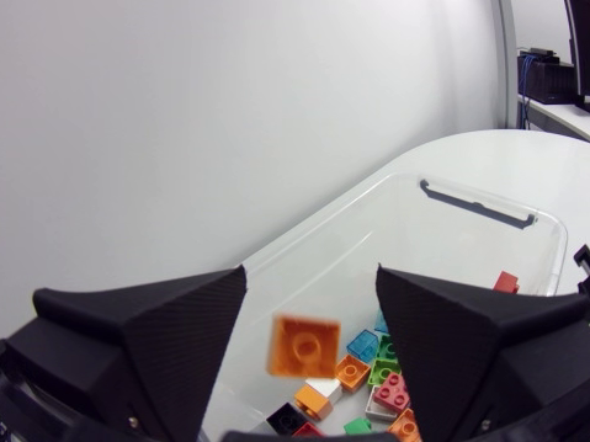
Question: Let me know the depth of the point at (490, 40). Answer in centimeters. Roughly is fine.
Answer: Somewhere near 94 cm.

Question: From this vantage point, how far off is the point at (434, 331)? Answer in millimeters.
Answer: The point at (434, 331) sits about 64 mm away.

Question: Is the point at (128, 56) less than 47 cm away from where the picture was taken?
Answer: yep

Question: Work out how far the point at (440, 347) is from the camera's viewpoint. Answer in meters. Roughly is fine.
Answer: Roughly 0.06 m from the viewpoint.

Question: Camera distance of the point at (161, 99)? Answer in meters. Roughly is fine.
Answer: 0.34 m.

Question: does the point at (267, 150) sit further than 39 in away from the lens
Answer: nope

